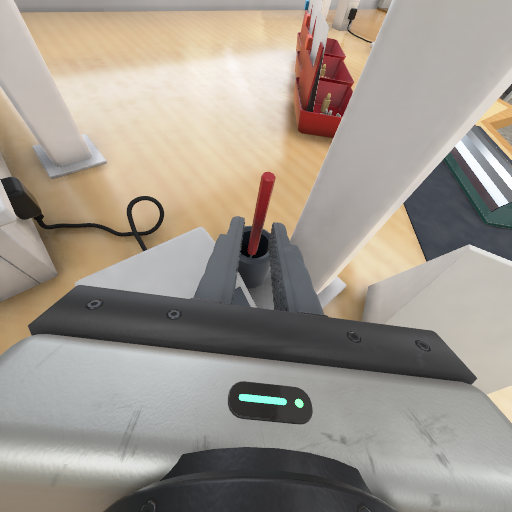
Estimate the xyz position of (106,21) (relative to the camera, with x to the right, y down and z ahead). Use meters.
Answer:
(-0.537, -0.843, 0.817)

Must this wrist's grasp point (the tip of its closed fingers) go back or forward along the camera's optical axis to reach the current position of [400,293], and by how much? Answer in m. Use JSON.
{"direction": "forward", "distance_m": 0.044}

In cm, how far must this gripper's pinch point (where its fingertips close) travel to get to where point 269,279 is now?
11.0

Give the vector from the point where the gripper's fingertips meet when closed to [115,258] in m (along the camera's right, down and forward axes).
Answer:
(-0.196, 0.025, 0.109)

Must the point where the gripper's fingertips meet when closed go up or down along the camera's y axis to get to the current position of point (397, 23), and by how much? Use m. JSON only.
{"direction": "up", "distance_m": 0.091}

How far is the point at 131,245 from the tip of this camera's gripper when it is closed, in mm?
220

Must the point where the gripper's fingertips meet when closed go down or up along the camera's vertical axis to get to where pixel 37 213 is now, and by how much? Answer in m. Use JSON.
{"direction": "up", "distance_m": 0.031}

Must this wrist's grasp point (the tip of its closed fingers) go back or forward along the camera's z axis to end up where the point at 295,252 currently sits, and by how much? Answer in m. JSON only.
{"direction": "back", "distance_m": 0.056}

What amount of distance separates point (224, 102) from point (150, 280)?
0.581 meters

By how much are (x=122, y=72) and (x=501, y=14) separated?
0.812 metres

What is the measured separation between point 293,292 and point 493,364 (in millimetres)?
273

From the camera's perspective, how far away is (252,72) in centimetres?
74.2

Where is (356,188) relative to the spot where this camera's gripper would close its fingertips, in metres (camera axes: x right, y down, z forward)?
(0.074, -0.028, -0.038)

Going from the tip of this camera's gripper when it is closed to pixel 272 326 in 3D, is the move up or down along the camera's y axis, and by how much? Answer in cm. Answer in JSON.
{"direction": "down", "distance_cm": 4.5}

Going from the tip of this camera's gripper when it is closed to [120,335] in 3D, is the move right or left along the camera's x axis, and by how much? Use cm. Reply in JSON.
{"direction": "left", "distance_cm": 3.7}

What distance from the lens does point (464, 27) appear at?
96 mm

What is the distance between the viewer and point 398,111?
0.416ft

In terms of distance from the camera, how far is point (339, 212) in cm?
19.1

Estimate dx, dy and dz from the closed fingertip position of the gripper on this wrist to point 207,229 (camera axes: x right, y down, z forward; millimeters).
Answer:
(-79, -21, 158)

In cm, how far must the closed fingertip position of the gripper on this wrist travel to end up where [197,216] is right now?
20.1
